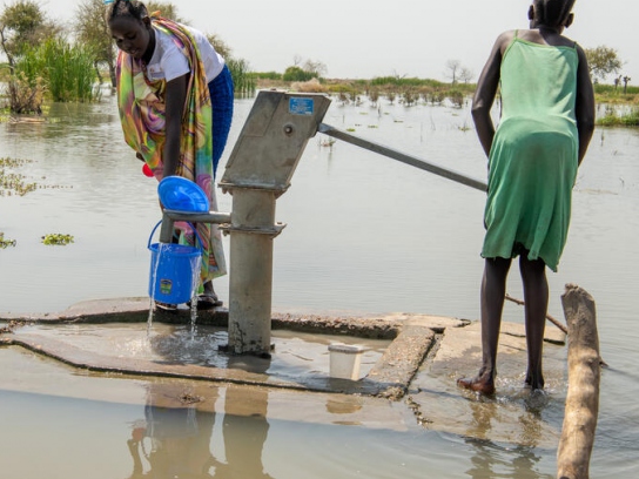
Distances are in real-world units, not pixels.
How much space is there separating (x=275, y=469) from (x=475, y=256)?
4.73m

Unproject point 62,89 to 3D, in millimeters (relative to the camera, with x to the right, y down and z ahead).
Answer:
(-7306, -4262, 27003)

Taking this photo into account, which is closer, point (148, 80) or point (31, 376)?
point (31, 376)

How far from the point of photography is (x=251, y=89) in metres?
47.0

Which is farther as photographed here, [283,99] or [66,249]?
[66,249]

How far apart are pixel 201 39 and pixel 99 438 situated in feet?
6.94

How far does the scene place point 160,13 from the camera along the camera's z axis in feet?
15.4

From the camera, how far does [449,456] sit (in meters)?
3.30

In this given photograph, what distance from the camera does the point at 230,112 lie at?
488cm

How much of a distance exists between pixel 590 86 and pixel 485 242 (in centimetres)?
72

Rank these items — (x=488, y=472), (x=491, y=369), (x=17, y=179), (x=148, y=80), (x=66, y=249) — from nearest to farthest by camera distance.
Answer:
(x=488, y=472) < (x=491, y=369) < (x=148, y=80) < (x=66, y=249) < (x=17, y=179)

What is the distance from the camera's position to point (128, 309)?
4.65 meters

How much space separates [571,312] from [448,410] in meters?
1.21

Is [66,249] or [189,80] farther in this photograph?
[66,249]

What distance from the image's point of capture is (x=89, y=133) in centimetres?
1696

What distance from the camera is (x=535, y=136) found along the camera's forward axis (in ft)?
11.4

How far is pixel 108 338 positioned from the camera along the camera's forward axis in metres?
4.41

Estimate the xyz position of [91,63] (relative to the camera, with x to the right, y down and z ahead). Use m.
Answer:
(-6.67, -5.13, 27.73)

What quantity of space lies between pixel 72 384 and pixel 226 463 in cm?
85

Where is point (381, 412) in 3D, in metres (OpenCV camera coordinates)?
(0.23, 0.64, 3.58)

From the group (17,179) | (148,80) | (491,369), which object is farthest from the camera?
(17,179)

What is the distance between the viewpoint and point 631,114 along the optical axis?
96.4ft

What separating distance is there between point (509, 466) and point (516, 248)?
83 centimetres
